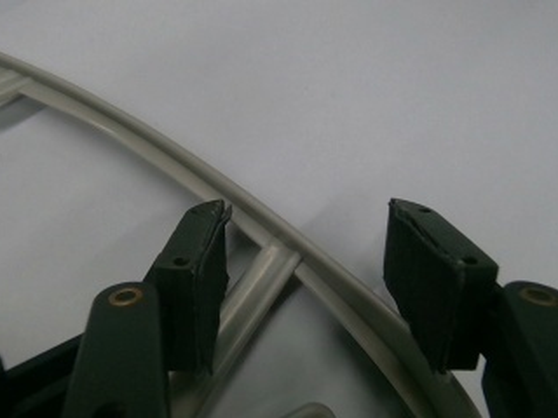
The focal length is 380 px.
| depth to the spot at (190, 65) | 13.8 cm |
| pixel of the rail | (246, 204) |
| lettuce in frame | False |
